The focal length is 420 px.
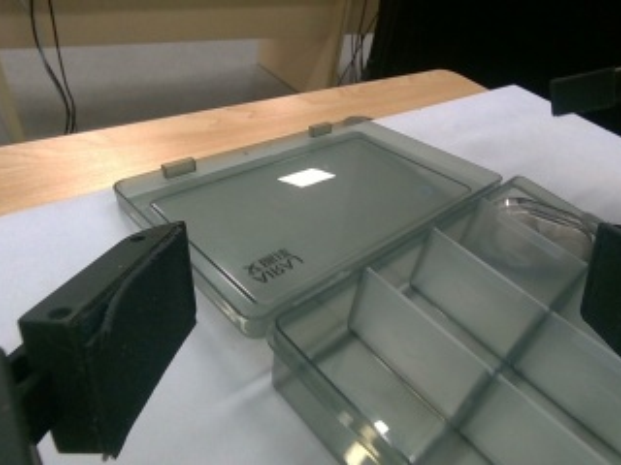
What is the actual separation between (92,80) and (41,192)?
185.7 cm

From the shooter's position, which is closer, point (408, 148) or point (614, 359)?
point (614, 359)

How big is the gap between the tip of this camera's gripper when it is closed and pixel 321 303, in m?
0.053

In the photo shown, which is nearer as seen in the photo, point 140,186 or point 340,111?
point 140,186

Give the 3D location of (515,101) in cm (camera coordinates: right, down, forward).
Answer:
(23.6, -15.1, 46.7)

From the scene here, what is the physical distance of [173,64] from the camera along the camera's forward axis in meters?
2.077

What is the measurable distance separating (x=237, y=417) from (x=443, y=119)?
34.0 cm

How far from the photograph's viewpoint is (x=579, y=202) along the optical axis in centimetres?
32.5

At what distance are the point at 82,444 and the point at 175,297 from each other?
0.030m

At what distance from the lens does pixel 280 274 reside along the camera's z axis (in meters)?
0.199

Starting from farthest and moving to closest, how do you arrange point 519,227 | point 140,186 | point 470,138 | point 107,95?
1. point 107,95
2. point 470,138
3. point 140,186
4. point 519,227

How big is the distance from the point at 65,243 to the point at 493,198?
0.752 feet

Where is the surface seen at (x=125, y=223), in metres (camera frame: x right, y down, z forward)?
(-0.099, -0.005, 0.235)

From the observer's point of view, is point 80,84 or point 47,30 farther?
point 80,84

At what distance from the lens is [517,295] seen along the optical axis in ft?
0.581

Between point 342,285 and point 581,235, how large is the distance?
0.147 metres

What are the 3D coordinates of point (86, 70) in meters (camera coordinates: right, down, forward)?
(-0.971, -0.707, 1.905)

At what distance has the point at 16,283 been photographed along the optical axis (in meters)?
0.197

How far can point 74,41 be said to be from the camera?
124.2 centimetres

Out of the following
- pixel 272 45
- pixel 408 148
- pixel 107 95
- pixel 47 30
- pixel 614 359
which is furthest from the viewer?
pixel 272 45

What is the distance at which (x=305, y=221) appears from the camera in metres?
0.248

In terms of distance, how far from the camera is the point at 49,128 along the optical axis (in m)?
1.546

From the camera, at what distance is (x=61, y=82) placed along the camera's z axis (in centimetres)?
177.9

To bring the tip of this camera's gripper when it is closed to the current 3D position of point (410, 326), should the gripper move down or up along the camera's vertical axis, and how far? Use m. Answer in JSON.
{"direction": "down", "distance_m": 0.035}

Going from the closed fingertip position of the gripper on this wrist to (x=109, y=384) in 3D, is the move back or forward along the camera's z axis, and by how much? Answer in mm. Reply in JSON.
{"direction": "back", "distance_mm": 42}

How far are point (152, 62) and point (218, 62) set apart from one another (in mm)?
310

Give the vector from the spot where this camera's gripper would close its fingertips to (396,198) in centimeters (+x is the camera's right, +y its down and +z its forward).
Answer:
(3.9, -2.4, 16.4)
